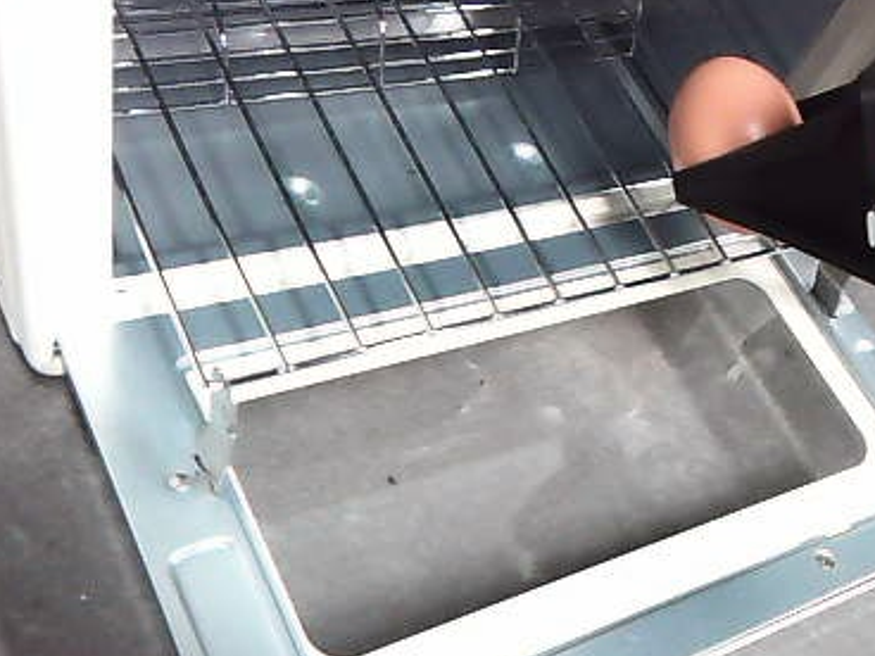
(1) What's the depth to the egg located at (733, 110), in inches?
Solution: Maybe 14.7 in.
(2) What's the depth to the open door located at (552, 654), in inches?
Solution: Maybe 13.6 in.
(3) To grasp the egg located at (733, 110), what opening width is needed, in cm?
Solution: 4.1 cm
